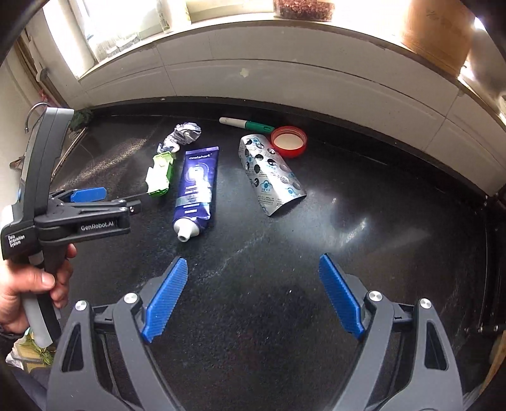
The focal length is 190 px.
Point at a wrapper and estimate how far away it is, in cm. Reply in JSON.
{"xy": [183, 134], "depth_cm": 26.5}
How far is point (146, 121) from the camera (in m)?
0.362
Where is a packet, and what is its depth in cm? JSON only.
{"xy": [272, 174], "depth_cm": 22.7}
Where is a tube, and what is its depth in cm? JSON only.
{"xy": [195, 190], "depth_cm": 23.9}
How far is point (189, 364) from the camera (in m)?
0.156
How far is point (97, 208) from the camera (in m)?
0.112
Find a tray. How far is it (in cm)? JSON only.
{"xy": [161, 175], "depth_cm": 24.5}
